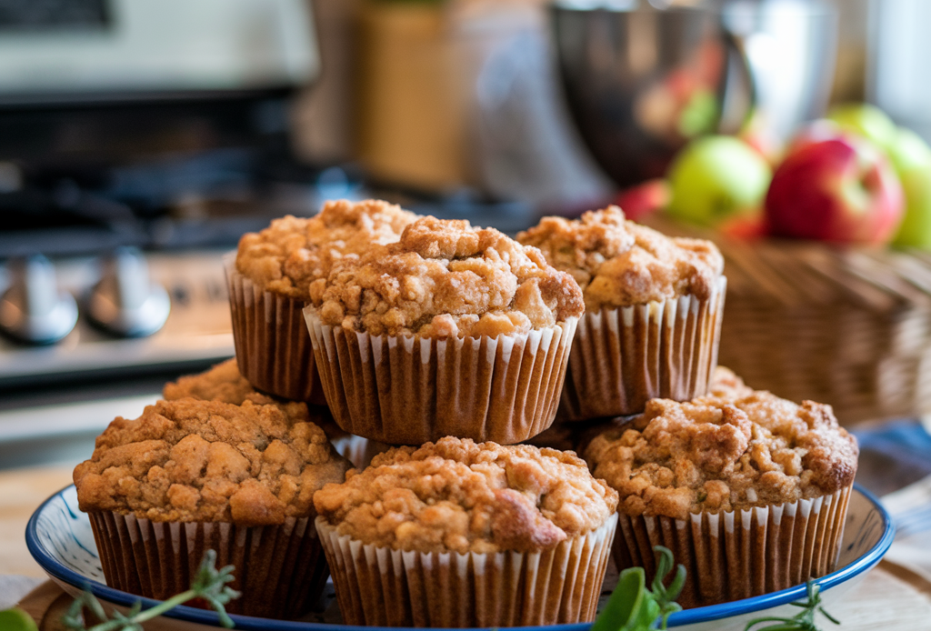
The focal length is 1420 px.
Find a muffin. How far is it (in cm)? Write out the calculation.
Pixel: (444, 337)
Edge pixels: (313, 345), (573, 328)
Apparent size = √((573 - 313)² + (345 - 328)²) = 261 px
True size ≈ 7.5 cm
Distance = focal length × true size / apparent size = 1420 × 7.5 / 261 = 40.8 cm
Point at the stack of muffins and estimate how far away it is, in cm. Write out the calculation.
Pixel: (465, 430)
Edge pixels: (97, 441), (835, 425)
Apparent size = √((835 - 97)² + (441 - 425)²) = 738 px
True size ≈ 21.1 cm
Distance = focal length × true size / apparent size = 1420 × 21.1 / 738 = 40.6 cm
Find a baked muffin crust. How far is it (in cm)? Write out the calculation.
Pixel: (467, 498)
Edge pixels: (314, 501), (615, 495)
Apparent size = √((615 - 314)² + (501 - 495)²) = 301 px
True size ≈ 8.0 cm
Distance = focal length × true size / apparent size = 1420 × 8.0 / 301 = 37.7 cm
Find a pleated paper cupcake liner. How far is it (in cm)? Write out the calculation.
Pixel: (442, 384)
Edge pixels: (321, 380), (561, 385)
Apparent size = √((561 - 321)² + (385 - 380)²) = 240 px
True size ≈ 6.9 cm
Distance = focal length × true size / apparent size = 1420 × 6.9 / 240 = 40.8 cm
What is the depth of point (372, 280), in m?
0.406
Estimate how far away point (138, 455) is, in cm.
39.7
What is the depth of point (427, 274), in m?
0.404
